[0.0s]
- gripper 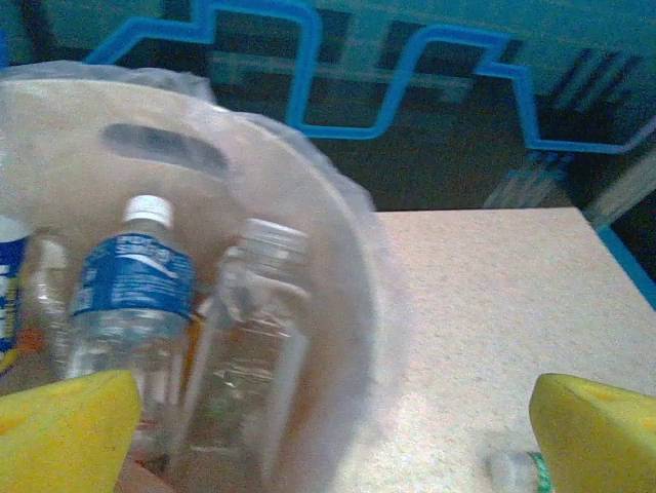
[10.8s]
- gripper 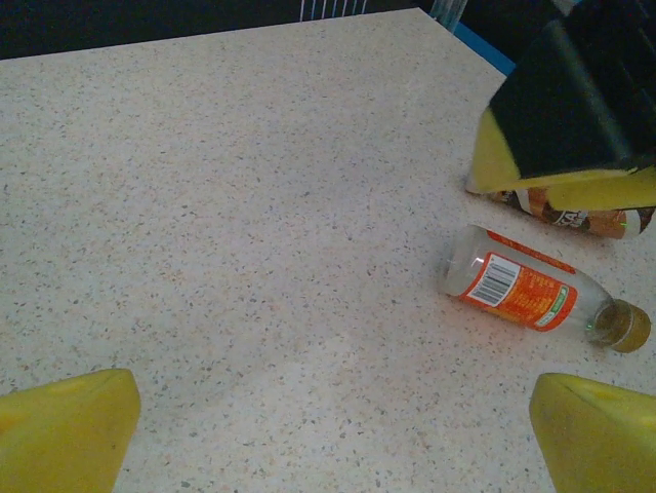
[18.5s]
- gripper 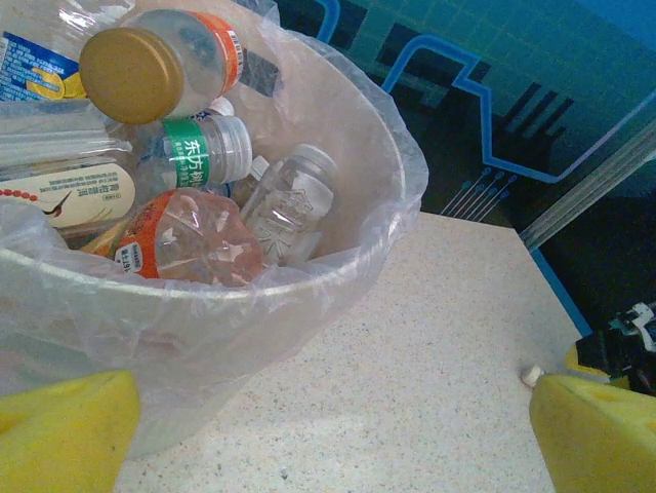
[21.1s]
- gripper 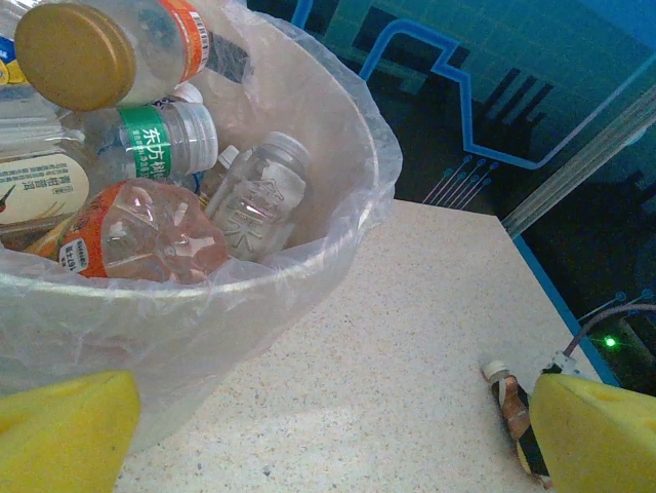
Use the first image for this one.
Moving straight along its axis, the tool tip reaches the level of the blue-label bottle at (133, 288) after 120 millimeters.
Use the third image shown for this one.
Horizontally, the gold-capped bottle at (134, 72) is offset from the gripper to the left.
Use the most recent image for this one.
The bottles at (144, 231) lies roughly 97 millimeters from the fingertips.
